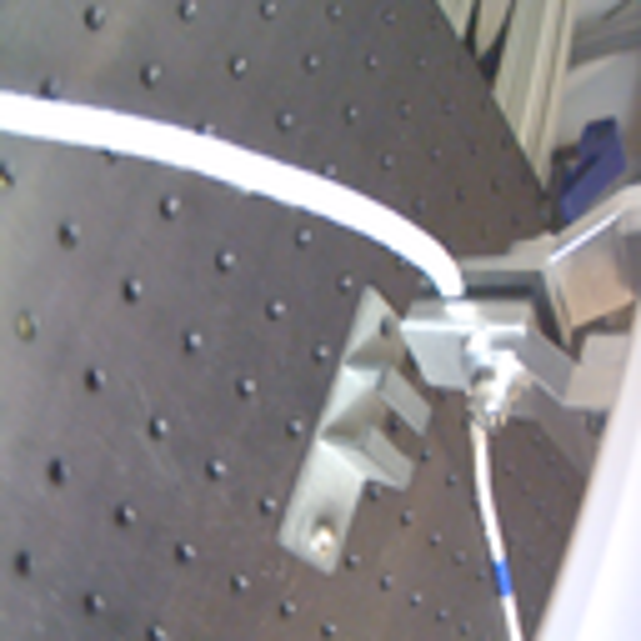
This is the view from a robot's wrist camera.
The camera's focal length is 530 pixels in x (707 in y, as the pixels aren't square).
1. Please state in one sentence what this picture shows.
The picture shows a dark perforated surface with a pronged metal piece fastened to it, beside a metal fixture where a thick white cable and a thinner white cable meet.
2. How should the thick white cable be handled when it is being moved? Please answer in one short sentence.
Move it gently and avoid bending it sharply or pulling on its connected end.
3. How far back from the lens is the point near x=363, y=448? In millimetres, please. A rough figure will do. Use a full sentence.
Relative to the camera, the point near x=363, y=448 sits at a depth of 185 millimetres.
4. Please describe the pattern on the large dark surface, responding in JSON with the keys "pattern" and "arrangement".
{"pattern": "small round holes", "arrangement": "regular grid"}
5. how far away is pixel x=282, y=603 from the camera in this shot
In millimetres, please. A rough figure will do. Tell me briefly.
Pixel x=282, y=603 has a depth from the camera of 199 millimetres.
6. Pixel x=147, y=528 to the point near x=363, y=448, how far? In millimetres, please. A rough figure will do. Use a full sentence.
The estimated distance from the point near x=363, y=448 to pixel x=147, y=528 is 78 millimetres.
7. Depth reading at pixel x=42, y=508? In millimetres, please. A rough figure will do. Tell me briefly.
Measured from the camera, pixel x=42, y=508 is 143 millimetres away.
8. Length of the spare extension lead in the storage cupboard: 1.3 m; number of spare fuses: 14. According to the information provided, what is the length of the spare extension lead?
It is 1.3 m.
